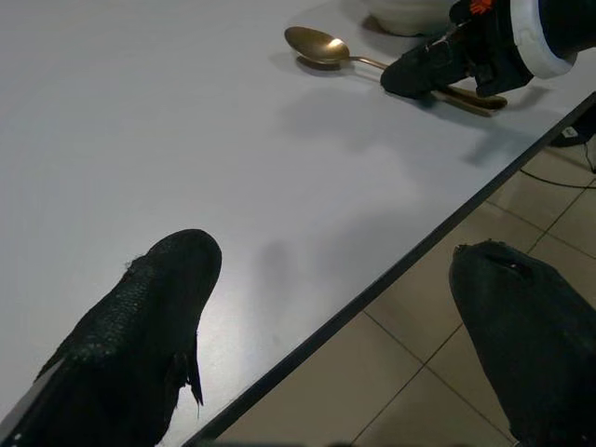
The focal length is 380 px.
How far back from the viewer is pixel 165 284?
0.071m

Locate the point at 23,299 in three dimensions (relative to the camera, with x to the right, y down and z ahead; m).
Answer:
(-0.136, 0.038, 0.184)

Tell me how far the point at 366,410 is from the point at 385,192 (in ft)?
2.359

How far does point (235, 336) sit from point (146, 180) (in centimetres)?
12.0

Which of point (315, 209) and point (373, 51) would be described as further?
point (373, 51)

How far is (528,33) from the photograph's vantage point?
185mm

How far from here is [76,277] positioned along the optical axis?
189 mm

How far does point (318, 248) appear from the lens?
0.654 feet

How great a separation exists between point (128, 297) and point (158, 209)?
16.3 centimetres

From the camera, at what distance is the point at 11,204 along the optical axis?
8.99 inches

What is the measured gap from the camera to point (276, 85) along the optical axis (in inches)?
11.70

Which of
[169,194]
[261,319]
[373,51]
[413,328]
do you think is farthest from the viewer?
[413,328]

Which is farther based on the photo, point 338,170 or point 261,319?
point 338,170

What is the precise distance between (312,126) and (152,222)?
123mm

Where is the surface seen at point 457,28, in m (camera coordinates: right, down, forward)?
(0.088, -0.108, 0.213)

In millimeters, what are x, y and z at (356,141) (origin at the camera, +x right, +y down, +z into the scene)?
(36, -52, 249)

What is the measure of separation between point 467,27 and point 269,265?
170 millimetres

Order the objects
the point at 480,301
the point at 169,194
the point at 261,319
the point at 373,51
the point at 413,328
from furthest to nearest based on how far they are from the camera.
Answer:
1. the point at 413,328
2. the point at 373,51
3. the point at 169,194
4. the point at 261,319
5. the point at 480,301

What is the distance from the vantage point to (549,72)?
0.196 m

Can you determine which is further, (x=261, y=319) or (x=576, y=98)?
(x=576, y=98)

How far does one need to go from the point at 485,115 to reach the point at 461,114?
1.5 cm

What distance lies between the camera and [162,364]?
0.067 meters

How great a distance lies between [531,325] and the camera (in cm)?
7.1
